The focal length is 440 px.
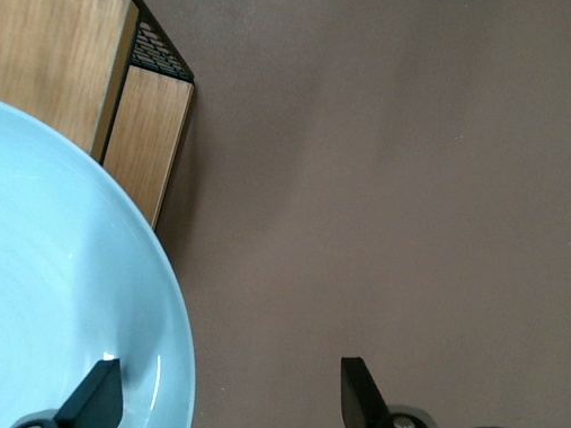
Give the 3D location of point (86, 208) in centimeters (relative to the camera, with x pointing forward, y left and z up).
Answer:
(13.7, 6.4, 0.2)

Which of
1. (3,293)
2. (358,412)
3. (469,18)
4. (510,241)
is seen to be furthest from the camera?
(510,241)

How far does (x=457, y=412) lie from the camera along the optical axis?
34.2 cm

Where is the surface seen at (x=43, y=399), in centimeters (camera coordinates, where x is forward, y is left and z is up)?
(15.2, 8.8, -6.7)

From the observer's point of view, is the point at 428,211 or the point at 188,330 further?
the point at 428,211

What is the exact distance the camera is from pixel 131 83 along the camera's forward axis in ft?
0.901

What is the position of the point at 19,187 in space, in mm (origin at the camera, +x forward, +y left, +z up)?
(136, 87, 9)

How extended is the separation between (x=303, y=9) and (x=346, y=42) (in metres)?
0.037

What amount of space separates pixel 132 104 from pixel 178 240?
0.099 m

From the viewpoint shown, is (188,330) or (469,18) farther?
(469,18)

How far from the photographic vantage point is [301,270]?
32.0 centimetres

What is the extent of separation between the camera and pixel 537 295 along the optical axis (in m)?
0.334

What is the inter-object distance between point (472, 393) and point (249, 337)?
177 millimetres

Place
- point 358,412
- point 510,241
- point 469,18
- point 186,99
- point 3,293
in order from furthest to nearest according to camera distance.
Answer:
point 510,241 > point 469,18 > point 186,99 > point 3,293 > point 358,412

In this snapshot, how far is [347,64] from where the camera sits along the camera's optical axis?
304 millimetres

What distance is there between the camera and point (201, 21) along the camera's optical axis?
0.294 m

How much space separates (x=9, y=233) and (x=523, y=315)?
13.40 inches

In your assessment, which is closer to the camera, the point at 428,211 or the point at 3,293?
the point at 3,293

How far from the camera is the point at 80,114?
14.3 centimetres

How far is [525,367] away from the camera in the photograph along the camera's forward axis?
34.0cm

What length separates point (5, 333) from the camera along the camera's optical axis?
14.8cm

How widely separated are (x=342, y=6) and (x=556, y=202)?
20.9 cm

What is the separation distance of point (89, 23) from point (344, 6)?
20.7cm
